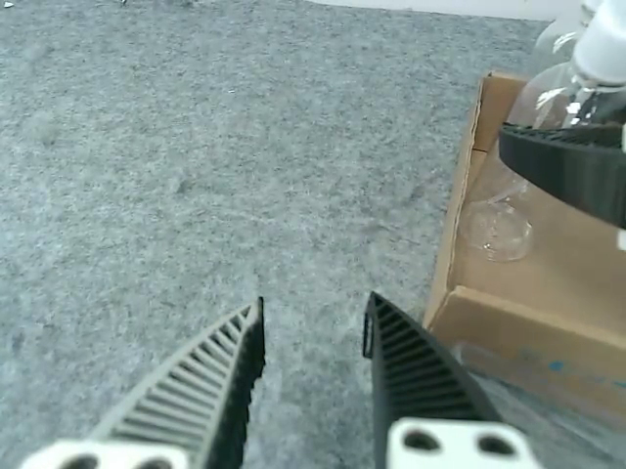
Question: Compute the depth of the grey felt tabletop at <196, 146> in camera coordinates. [centimeters]
Answer: 31 cm

Question: Compute the depth of the spot at pixel <310, 227> in camera coordinates. [centimeters]
Answer: 27 cm

Question: Compute the depth of the spot at pixel <60, 254> in camera coordinates. [centimeters]
Answer: 26 cm

Question: Compute the depth of the spot at pixel <264, 96> in camera coordinates. [centimeters]
Answer: 34 cm

Question: Compute the depth of the spot at pixel <198, 51> in camera coordinates. [centimeters]
Answer: 38 cm

Question: Compute the depth of the spot at pixel <26, 275> in camera coordinates. [centimeters]
Answer: 25 cm

Question: If I'm looking through this camera, how far away is the spot at pixel <226, 38>? [centimeters]
Answer: 39 cm

